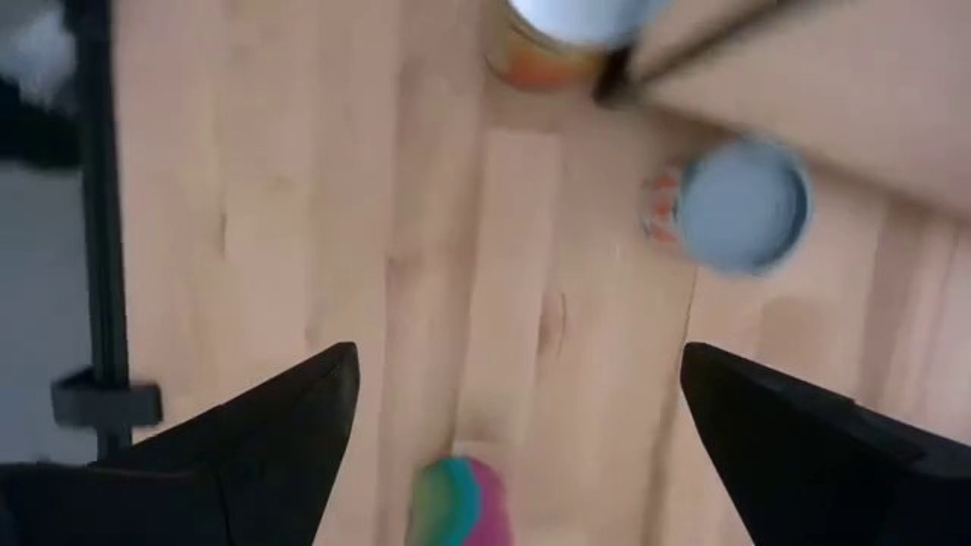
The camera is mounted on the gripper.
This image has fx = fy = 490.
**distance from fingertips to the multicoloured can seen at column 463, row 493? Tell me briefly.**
194 mm.

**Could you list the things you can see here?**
I can see two can-like containers, a green, teal and pink object, a black pole with a clamp-like piece, a tan panel and two dark gripper fingers.

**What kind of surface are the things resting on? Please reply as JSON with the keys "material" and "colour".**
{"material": "wood", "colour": "light brown"}

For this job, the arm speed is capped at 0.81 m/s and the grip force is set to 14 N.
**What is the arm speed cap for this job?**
The arm speed is capped at 0.81 m/s.

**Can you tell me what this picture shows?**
It is a blurry view past two dark gripper fingers onto a light wooden surface, with two can-like containers and a green, teal and pink object on it.

